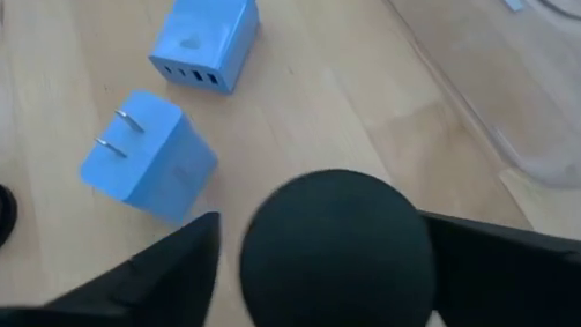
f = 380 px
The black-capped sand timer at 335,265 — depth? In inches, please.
Estimated at 2.9in.
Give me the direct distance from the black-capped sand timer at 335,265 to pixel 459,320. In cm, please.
I'd say 3.4cm.
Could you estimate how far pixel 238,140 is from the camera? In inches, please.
Its depth is about 8.2in.
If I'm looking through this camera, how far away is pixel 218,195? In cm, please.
20.0cm from the camera.
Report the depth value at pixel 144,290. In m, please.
Pixel 144,290 sits about 0.061m away.
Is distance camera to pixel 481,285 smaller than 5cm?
No
